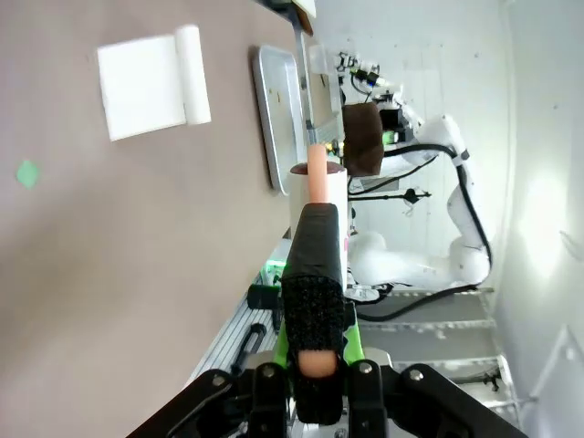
* **how much farther the surface at <464, 73> is than the surface at <245, 30>:** 2337 millimetres
* **the surface at <315, 80> vs the surface at <245, 69> farther:** the surface at <315, 80>
* **measured depth of the surface at <572, 142>:** 1808 millimetres
* **greater camera distance (the surface at <227, 397>, the surface at <43, 137>):** the surface at <43, 137>
* **Euclidean the surface at <315, 80>–the surface at <572, 142>:** 2015 millimetres
* **true distance the surface at <43, 137> to the surface at <227, 397>:** 269 millimetres
